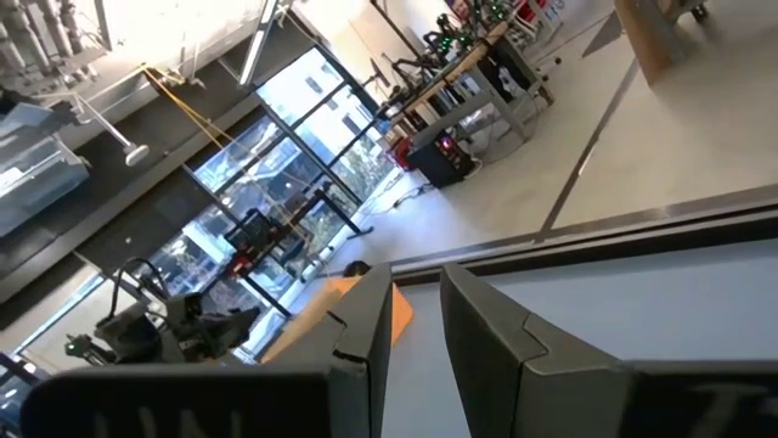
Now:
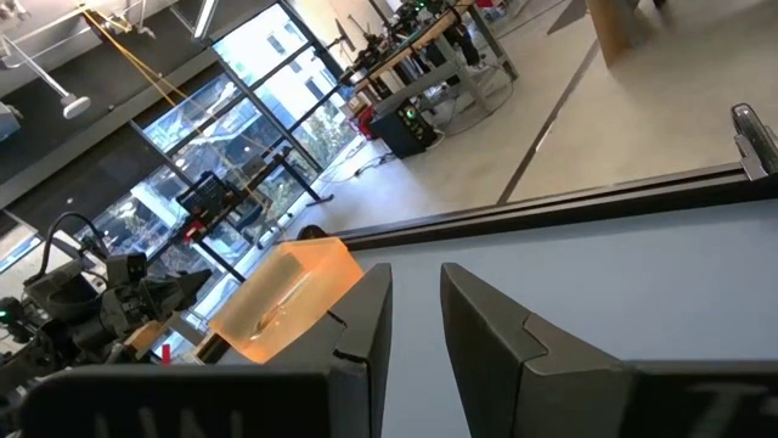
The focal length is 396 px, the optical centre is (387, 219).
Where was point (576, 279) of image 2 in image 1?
[637, 316]
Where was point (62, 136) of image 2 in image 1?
[124, 182]
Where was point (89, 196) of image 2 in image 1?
[145, 236]
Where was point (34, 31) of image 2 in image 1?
[103, 89]
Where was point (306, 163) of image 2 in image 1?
[345, 196]
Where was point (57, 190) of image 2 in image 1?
[118, 231]
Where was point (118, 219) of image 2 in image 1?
[170, 256]
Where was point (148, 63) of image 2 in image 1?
[199, 111]
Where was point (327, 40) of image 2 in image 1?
[363, 78]
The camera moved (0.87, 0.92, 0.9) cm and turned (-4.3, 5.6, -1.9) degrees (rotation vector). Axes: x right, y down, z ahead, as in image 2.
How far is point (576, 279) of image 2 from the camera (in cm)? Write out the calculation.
In image 1: (637, 316)
Lens distortion: small
Without the rotation = (637, 316) rotated by (4.3, -5.6, 1.9) degrees = (580, 288)
Shift in y = 288 − 279 = 9 px, too small to triangulate
Depth ≈ 30.0 cm
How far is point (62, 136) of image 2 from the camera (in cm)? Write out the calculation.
In image 1: (124, 182)
Lens distortion: small
Without the rotation = (124, 182) rotated by (4.3, -5.6, 1.9) degrees = (63, 138)
Shift in y = 138 − 136 = 2 px, too small to triangulate
Depth ≈ 403.6 cm
